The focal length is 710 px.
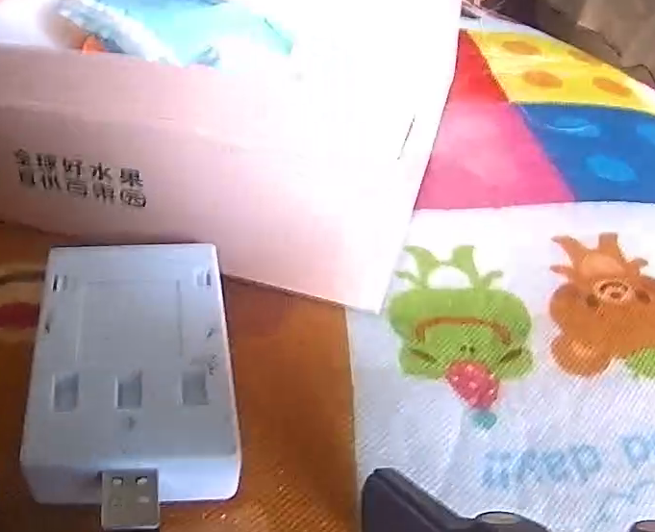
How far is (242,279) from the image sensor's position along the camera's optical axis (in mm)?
217

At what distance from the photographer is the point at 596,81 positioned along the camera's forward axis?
14.75 inches

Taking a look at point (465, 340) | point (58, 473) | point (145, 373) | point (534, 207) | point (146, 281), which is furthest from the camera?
point (534, 207)

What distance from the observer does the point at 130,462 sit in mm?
140

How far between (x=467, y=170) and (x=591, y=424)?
0.13 m

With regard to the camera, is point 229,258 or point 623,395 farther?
point 229,258

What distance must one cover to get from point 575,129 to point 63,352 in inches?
10.04

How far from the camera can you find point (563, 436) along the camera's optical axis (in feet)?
0.59

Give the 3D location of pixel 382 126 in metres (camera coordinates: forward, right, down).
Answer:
(0.181, 0.015, -0.035)

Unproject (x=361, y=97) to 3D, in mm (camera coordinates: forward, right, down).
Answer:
(180, 10, -42)

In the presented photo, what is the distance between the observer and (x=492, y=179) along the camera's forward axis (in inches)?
11.02

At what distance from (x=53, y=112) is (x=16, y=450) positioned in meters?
0.10

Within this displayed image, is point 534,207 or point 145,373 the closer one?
point 145,373

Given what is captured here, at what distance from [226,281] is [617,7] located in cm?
129.4

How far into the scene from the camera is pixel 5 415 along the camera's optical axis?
0.17 meters

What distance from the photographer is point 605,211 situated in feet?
0.86

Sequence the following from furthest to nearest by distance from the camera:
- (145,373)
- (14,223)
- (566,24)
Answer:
(566,24) → (14,223) → (145,373)

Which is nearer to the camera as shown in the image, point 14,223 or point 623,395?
point 623,395

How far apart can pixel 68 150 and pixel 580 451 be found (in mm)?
171

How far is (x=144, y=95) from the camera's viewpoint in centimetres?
19.3

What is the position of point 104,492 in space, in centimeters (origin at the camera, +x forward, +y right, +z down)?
(13.7, -4.5, 4.7)

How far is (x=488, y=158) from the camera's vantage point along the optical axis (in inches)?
11.59

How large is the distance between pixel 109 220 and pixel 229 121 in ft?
0.19
